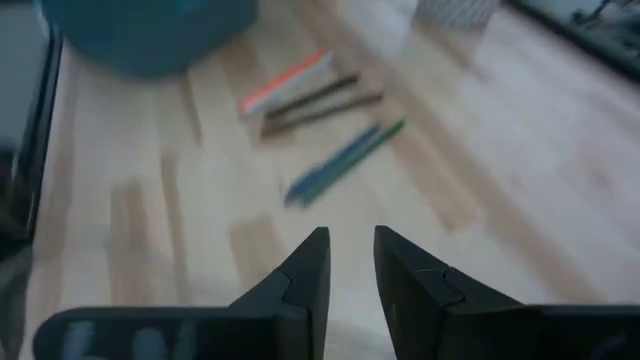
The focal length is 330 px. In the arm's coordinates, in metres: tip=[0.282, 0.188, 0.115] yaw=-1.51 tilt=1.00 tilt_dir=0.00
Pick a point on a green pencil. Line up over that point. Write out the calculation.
Green pencil: pixel (341, 169)
Going straight down, the gripper lands at: (317, 331)
Error right in the image ≈ 0.022 m
Error up in the image ≈ 0.149 m
Image right, in the arm's axes = (cos(yaw), sin(yaw)) = (cos(-1.51), sin(-1.51)) = (0.061, -0.998)
Image up, in the arm's axes = (-sin(yaw), cos(yaw)) = (0.998, 0.061)
Move = error right × image right + error up × image up = 0.022 × (0.061, -0.998) + 0.149 × (0.998, 0.061) = (0.150, -0.013) m
Goal = tip + move = (0.282, 0.188) + (0.150, -0.013) = (0.432, 0.175) m
Length of the move = √(0.150² + (-0.013)²) = 0.151 m
Lined up to begin with (within 0.02 m)? 0.151 ≥ 0.02, so no
